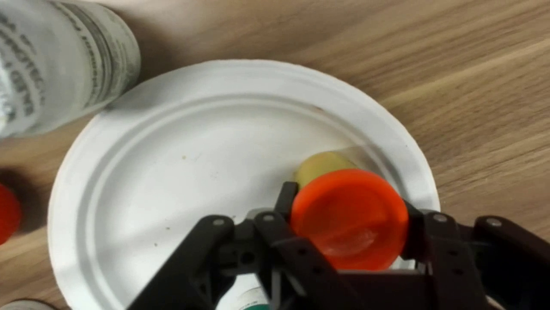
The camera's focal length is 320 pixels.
So how far away from us is the surface at (227, 36) in this picture in cm?
=> 15.5
Tell me how far into the scene the surface at (348, 261) sits, measured from the camera. In cm, please.
=> 14.0
Where along the depth axis is the surface at (230, 187), counting from the camera in cm?
=> 18.3
depth check: the surface at (182, 276) vs the surface at (100, 139), which is farther
=> surface at (100, 139)
